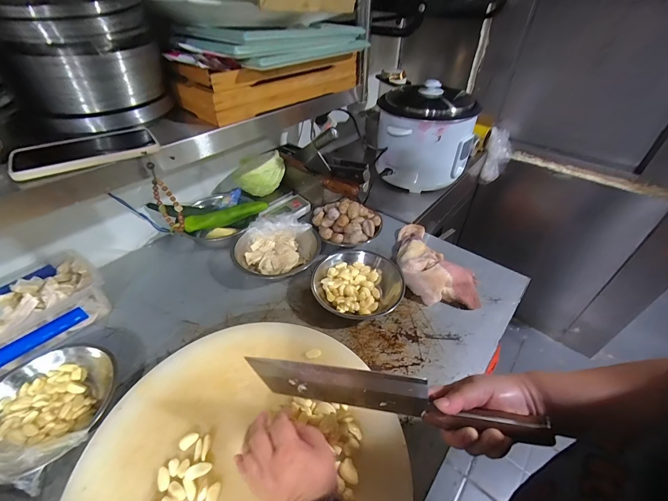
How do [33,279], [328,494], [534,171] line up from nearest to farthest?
[328,494] → [33,279] → [534,171]

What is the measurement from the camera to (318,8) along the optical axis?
0.508 metres

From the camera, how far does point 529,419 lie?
12.31 inches

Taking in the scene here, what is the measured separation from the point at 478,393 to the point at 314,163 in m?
0.704

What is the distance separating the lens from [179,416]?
16.94 inches

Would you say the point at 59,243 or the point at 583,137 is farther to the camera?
the point at 583,137

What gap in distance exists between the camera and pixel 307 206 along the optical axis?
0.887 meters

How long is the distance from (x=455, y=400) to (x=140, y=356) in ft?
1.734

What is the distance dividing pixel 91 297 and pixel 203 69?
47.9 cm

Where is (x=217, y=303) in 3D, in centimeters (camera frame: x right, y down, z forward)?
(-24.9, 11.2, 64.3)

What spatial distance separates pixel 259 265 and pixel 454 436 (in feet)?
1.711

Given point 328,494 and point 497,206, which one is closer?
point 328,494

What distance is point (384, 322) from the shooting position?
2.006ft

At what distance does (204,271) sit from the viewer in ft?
2.331

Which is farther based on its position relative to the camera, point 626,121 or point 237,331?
point 626,121

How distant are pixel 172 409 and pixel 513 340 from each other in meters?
1.602

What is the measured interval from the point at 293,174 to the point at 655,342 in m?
1.705

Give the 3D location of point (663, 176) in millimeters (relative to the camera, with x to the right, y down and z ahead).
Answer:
(1054, -239, 961)

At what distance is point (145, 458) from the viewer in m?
0.392

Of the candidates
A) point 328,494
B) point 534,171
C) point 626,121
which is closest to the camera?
point 328,494

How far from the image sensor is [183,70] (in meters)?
0.513

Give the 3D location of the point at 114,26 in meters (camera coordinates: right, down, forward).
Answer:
(-0.289, -0.296, 0.396)

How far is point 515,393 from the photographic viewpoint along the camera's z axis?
0.335m
